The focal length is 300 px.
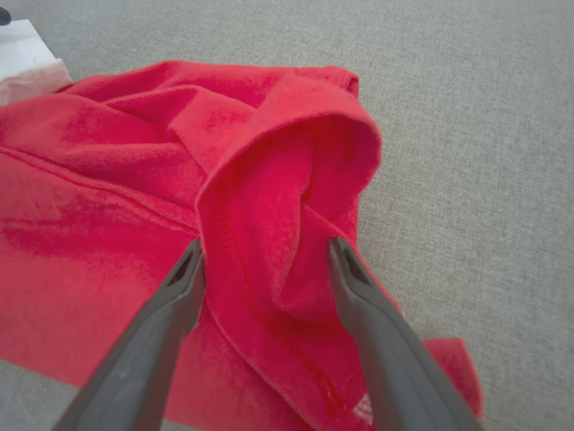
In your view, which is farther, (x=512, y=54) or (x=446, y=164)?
(x=512, y=54)

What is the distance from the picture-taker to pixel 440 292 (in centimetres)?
11.7

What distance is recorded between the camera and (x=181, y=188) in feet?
0.382

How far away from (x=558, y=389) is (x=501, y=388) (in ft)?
0.069

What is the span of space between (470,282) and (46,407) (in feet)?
0.605

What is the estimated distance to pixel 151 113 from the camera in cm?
12.4

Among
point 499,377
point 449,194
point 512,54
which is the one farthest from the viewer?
point 512,54

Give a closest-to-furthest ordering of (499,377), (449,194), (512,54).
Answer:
(499,377)
(449,194)
(512,54)

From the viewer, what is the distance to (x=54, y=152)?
0.114m

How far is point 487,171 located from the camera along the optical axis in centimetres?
13.7

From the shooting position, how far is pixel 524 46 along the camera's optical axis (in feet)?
0.591

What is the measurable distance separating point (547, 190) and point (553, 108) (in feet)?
0.181

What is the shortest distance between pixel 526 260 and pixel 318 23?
180 mm

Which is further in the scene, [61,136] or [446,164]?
[446,164]

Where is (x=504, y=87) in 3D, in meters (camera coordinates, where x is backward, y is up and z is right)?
(-0.161, 0.070, 0.120)

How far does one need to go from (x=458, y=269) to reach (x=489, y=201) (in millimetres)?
36

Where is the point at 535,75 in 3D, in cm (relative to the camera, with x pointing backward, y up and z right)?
(-16.7, 8.0, 14.2)

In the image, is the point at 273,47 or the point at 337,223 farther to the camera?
the point at 273,47

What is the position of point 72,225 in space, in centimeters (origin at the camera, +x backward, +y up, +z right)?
(-11.9, -0.4, -9.0)

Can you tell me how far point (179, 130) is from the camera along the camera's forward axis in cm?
11.1

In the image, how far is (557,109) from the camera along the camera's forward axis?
0.506ft

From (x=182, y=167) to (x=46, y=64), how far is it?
0.344ft

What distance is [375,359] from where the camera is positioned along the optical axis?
0.223 ft
